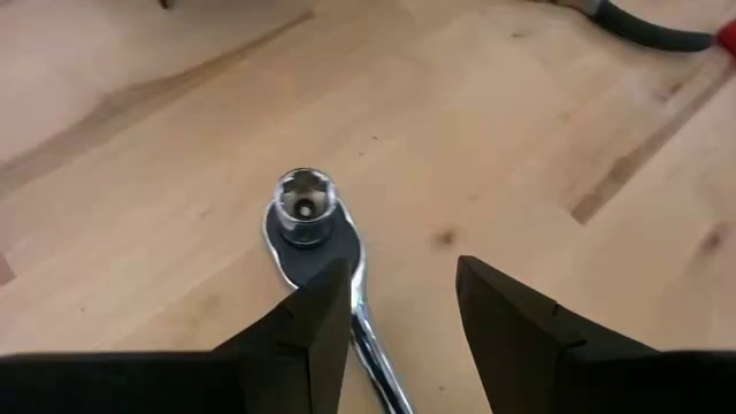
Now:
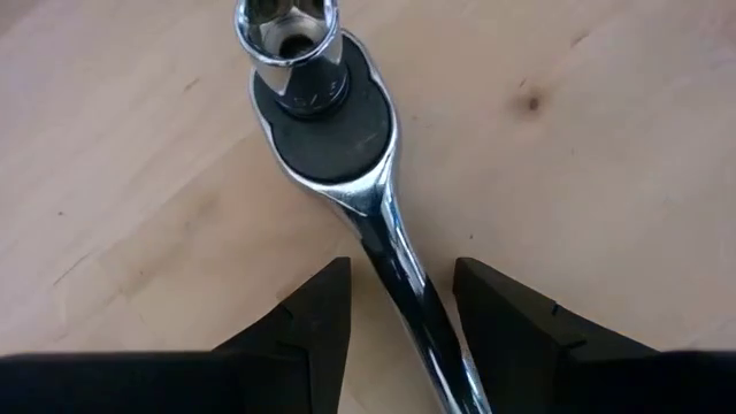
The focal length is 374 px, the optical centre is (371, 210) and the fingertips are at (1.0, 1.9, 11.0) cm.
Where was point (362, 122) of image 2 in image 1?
[341, 249]
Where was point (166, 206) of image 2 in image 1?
[175, 304]
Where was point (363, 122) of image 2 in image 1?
[341, 249]
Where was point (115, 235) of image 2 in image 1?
[128, 327]
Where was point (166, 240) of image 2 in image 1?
[173, 330]
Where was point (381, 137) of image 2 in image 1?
[353, 258]
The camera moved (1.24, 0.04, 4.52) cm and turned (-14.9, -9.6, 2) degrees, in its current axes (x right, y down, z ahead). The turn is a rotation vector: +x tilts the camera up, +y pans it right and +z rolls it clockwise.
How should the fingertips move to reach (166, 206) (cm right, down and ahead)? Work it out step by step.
Match in image 1: (175, 304)
Lens distortion: small
Without the rotation = (175, 304) rotated by (14.9, 9.6, -2) degrees = (255, 207)
Shift in x = 255 - 166 = 89 px
Pixels from centre = 255 - 371 = -116 px
Depth = (focal length * move right - pixels from centre * move ahead) / shift = (374 * 1.24 - (-116) * 4.52) / 89 = (463.76 - (-524.32)) / 89 = 988.08 / 89 = 11.1 cm
Right of the camera = (x - centre x) * depth / focal length = (166 - 371) * 11.1 / 374 = -6.1 cm
Down from the camera = (y - centre y) * depth / focal length = (206 - 210) * 11.1 / 374 = -0.1 cm
Offset = (right, down, depth) - fingertips = (-6.1, -0.1, 11.1) - (1.0, 1.9, 11.0) = (-7.1, -2.0, 0.1) cm
Between the fingers? no
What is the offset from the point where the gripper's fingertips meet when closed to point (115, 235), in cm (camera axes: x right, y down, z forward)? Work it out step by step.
Match in image 1: (128, 327)
Lens distortion: small
Without the rotation = (128, 327) rotated by (14.9, 9.6, -2) degrees = (220, 227)
Shift in x = 220 - 115 = 105 px
Pixels from centre = 220 - 371 = -151 px
Depth = (focal length * move right - pixels from centre * move ahead) / shift = (374 * 1.24 - (-151) * 4.52) / 105 = (463.76 - (-682.52)) / 105 = 1146.28 / 105 = 10.9 cm
Right of the camera = (x - centre x) * depth / focal length = (115 - 371) * 10.9 / 374 = -7.5 cm
Down from the camera = (y - centre y) * depth / focal length = (235 - 210) * 10.9 / 374 = 0.7 cm
Offset = (right, down, depth) - fingertips = (-7.5, 0.7, 10.9) - (1.0, 1.9, 11.0) = (-8.5, -1.2, -0.1) cm
Between the fingers? no
